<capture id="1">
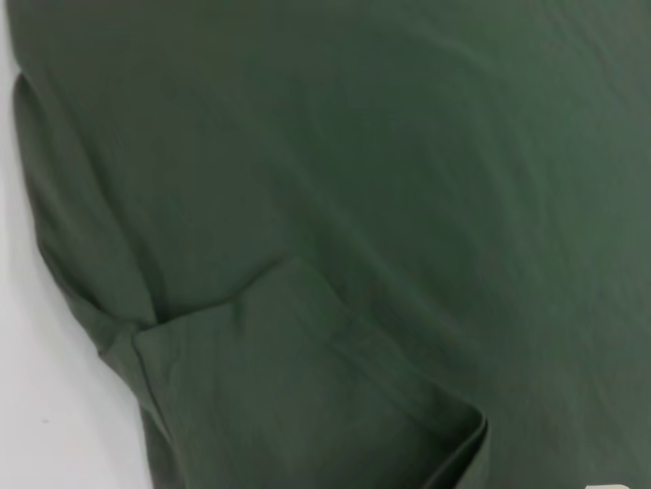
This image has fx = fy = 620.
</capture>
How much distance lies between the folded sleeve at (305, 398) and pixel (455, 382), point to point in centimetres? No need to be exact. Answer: Roughly 7 centimeters.
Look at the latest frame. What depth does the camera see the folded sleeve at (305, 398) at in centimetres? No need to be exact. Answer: Roughly 24 centimeters.
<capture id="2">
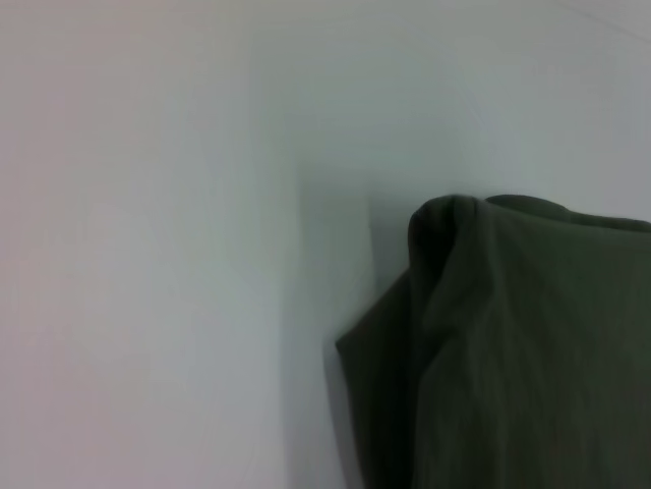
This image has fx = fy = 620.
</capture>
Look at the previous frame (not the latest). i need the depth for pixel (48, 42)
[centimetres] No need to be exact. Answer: Roughly 27 centimeters.
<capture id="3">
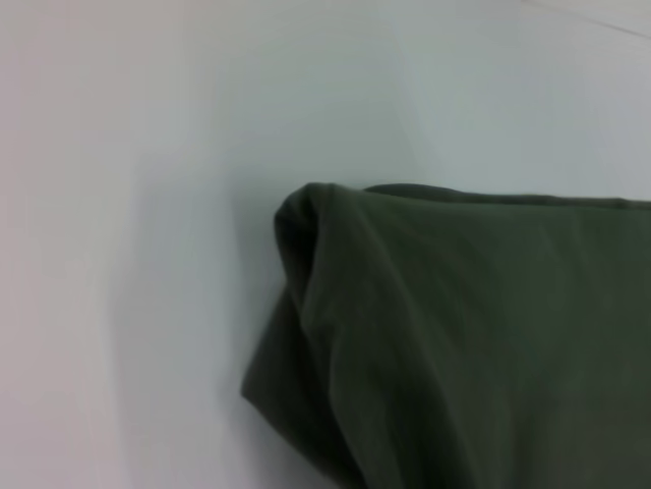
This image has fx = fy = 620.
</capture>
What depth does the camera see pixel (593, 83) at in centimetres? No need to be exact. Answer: Roughly 43 centimeters.
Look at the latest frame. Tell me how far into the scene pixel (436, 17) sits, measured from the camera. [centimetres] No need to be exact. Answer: Roughly 38 centimeters.
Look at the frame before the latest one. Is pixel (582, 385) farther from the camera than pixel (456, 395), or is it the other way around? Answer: Pixel (582, 385).
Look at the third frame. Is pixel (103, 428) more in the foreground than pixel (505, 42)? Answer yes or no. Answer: Yes.
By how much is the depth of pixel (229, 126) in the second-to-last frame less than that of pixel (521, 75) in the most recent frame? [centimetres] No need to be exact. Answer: 16 centimeters.
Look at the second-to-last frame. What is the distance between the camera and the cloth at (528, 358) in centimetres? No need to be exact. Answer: Roughly 25 centimeters.
